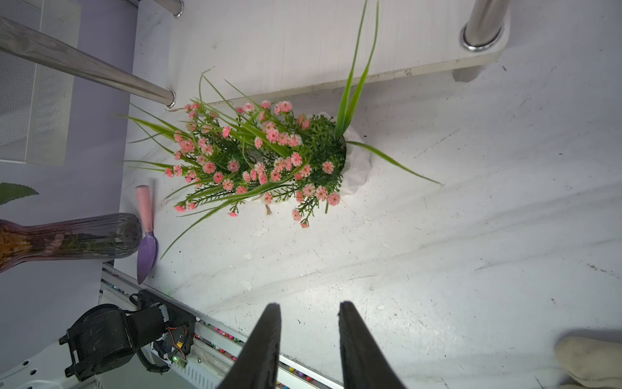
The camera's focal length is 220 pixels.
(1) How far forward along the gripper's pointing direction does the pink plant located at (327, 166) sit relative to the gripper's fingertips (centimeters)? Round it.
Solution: 11 centimeters
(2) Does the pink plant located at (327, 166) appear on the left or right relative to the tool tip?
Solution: right
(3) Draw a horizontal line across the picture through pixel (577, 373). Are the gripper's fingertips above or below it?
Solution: above
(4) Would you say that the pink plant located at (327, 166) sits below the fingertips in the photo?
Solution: no
